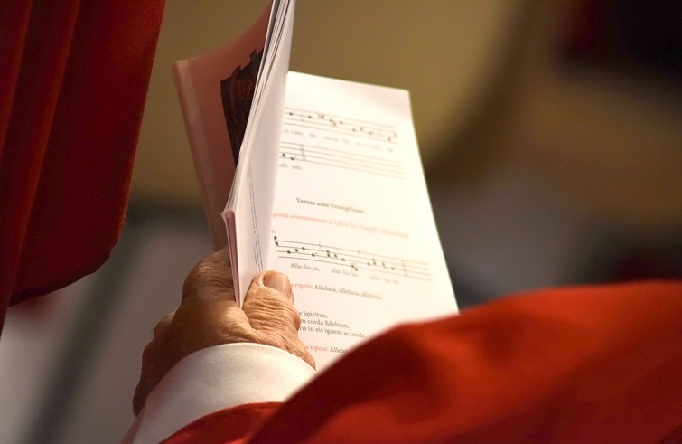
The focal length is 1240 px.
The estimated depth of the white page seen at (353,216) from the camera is 797 mm.
